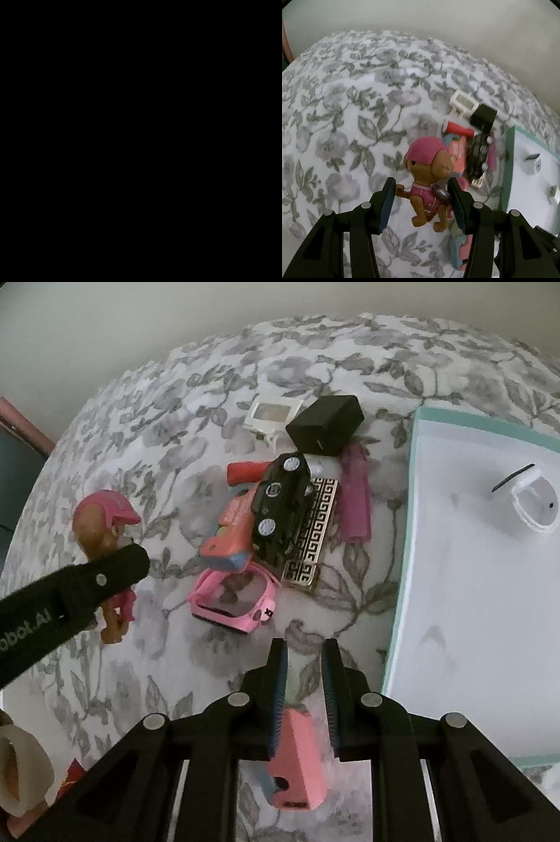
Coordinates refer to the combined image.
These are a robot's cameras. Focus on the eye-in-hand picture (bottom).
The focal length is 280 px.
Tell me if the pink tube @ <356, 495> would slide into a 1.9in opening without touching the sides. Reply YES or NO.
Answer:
YES.
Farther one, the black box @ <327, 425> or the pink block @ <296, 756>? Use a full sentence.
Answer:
Between the pink block @ <296, 756> and the black box @ <327, 425>, the one that lies farther from the camera is the black box.
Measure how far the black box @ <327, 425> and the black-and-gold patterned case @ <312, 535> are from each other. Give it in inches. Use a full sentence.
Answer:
The black-and-gold patterned case @ <312, 535> lies at a distance from the black box @ <327, 425> of about 3in.
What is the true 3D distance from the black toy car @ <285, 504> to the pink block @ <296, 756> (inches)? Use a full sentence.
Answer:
The Euclidean distance from the black toy car @ <285, 504> to the pink block @ <296, 756> measures 6in.
